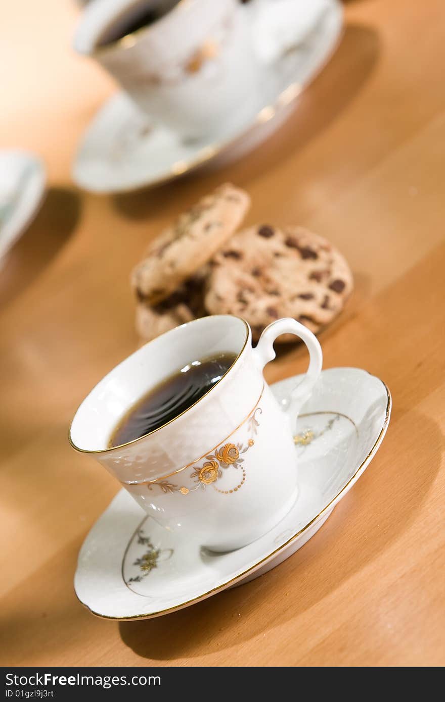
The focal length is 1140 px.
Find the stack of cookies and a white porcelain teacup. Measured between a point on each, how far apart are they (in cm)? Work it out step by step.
Stack of cookies: pixel (237, 271), depth ≈ 54.4 cm
White porcelain teacup: pixel (207, 439), depth ≈ 40.2 cm
Difference in the image plane ≈ 7.0 cm
Depth difference = 54.4 − 40.2 = 14.2 cm
Distance = √(difference in the image plane² + depth difference²) = √(7.0² + 14.2²) = 15.8 cm
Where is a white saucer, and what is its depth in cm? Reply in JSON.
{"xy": [195, 572], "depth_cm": 42.6}
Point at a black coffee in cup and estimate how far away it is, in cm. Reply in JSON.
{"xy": [171, 398], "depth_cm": 43.4}
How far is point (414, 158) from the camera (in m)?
0.606
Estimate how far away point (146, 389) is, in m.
0.447
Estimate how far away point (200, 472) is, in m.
0.406
